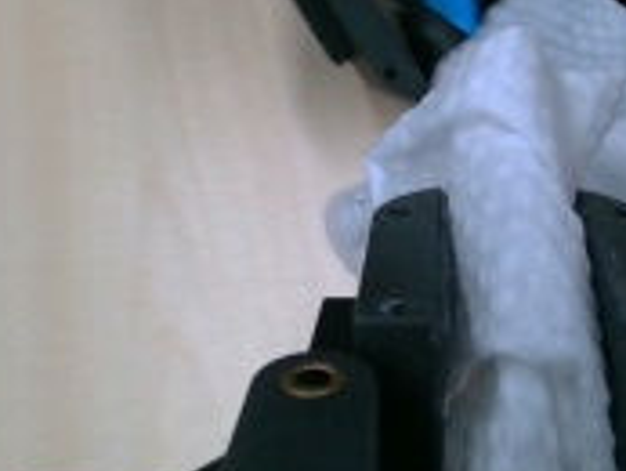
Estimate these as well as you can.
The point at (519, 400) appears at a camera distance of 8 cm.
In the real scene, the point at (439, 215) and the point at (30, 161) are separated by 16 cm, point to point.
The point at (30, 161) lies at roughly 22 cm from the camera.
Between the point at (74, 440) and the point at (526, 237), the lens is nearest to the point at (526, 237).
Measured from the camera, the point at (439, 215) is 9 cm away.
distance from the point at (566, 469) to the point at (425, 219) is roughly 3 cm
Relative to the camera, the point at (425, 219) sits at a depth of 9 cm.
